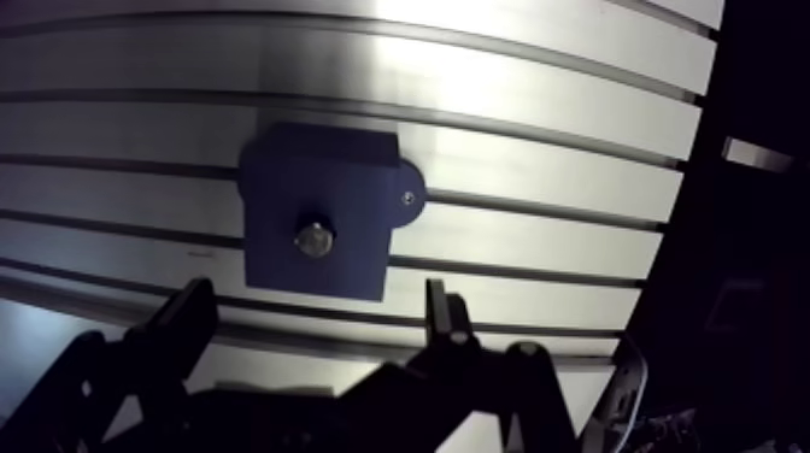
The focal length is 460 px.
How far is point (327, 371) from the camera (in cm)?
34.2
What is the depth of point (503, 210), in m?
0.300
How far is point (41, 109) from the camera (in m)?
0.251
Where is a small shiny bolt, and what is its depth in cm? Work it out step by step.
Pixel: (313, 237)
Endpoints: (301, 230), (329, 250)
Apparent size = sqrt((329 - 301)**2 + (250 - 230)**2) = 34 px
Real size ~ 1.7 cm
Depth = focal length * real size / apparent size = 460 * 1.7 / 34 = 23.0 cm
